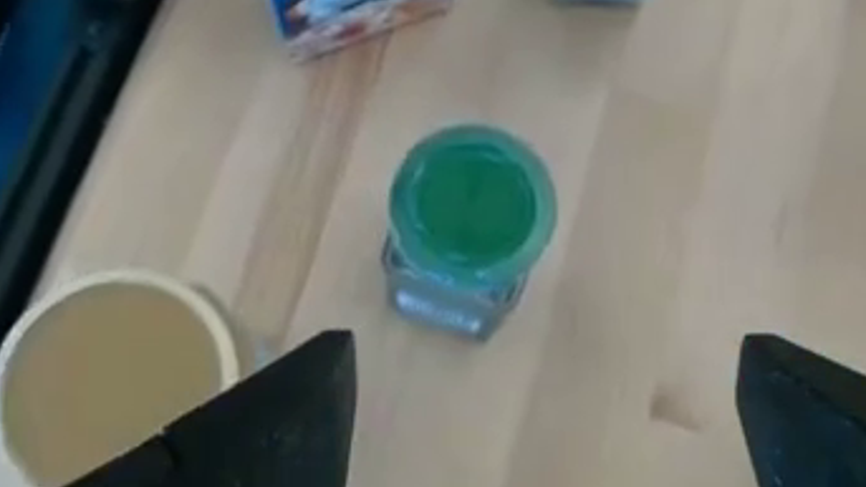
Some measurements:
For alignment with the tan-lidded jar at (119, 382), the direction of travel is left.
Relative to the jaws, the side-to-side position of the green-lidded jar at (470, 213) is 1.2 cm to the left.
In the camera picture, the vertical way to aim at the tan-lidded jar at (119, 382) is down.
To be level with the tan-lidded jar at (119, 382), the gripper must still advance 7.4 cm.
